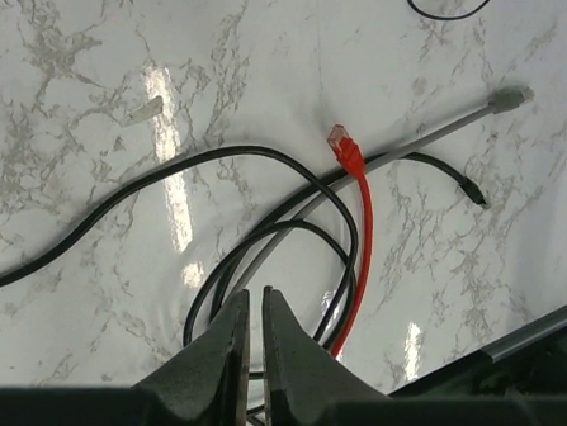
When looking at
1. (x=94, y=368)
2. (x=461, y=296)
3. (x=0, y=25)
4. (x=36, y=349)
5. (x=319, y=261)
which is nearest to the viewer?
(x=0, y=25)

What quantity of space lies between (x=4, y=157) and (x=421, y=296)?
342 millimetres

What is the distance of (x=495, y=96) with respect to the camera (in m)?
0.397

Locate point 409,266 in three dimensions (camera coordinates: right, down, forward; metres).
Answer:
(0.104, 0.045, 0.417)

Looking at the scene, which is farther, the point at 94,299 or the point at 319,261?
the point at 319,261

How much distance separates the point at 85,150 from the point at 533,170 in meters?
0.382

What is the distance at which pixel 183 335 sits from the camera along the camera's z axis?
1.063 ft

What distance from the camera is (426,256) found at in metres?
0.423

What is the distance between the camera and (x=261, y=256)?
0.327 m

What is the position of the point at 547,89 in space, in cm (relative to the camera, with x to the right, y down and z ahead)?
(21.8, -10.2, 42.5)

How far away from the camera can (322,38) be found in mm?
306

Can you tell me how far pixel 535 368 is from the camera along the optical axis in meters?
0.556

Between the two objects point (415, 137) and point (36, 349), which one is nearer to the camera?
point (36, 349)

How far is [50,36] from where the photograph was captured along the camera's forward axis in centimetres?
23.3

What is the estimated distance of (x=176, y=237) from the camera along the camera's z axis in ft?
0.990

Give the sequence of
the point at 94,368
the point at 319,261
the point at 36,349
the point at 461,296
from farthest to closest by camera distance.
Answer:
the point at 461,296, the point at 319,261, the point at 94,368, the point at 36,349

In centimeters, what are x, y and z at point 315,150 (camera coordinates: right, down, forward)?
(2.0, -4.1, 33.1)

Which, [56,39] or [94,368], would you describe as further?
[94,368]

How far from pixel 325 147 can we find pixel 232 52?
0.296 ft

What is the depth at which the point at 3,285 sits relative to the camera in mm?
255

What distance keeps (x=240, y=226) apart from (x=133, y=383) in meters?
0.246

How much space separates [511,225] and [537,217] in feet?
0.116

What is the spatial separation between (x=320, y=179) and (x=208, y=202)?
81 mm
